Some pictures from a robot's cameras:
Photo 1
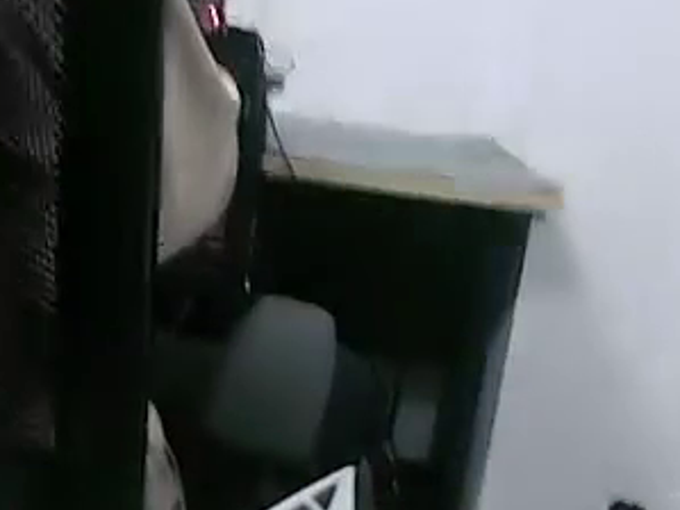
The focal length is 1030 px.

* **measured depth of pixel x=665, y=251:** 149 centimeters
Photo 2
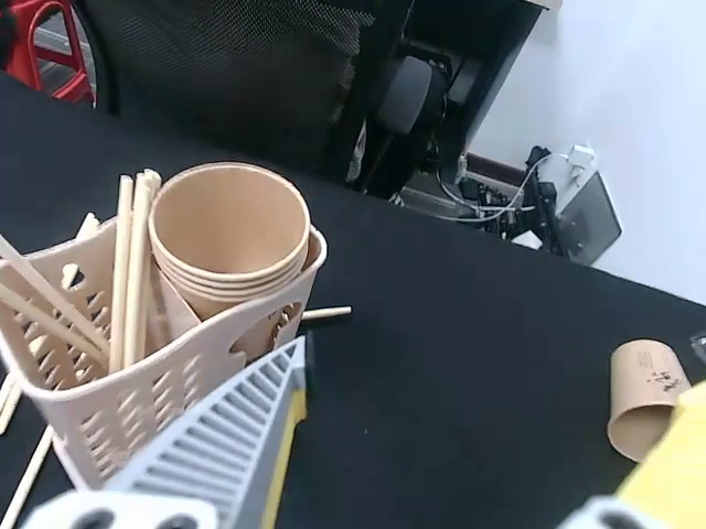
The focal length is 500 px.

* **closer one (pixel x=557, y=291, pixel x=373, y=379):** pixel x=373, y=379
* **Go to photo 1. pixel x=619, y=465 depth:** 155 centimeters
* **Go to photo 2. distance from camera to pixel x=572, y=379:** 45 centimeters
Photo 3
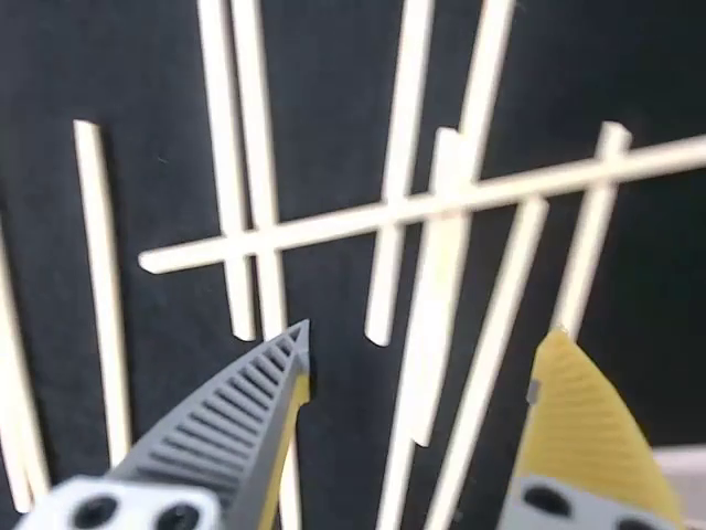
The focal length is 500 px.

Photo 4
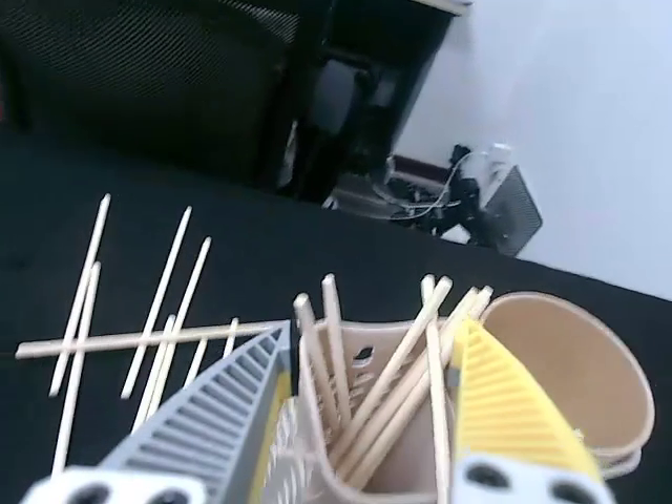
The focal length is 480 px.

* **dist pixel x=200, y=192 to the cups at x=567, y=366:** 37 centimeters
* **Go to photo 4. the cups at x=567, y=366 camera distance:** 23 centimeters
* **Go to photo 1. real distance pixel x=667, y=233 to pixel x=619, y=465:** 37 centimeters
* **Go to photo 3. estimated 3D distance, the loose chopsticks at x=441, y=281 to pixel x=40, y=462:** 15 centimeters
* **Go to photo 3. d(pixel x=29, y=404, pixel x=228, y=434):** 12 centimeters
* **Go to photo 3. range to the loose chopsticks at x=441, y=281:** 16 centimeters
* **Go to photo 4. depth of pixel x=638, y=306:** 55 centimeters
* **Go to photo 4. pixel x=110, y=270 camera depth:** 39 centimeters
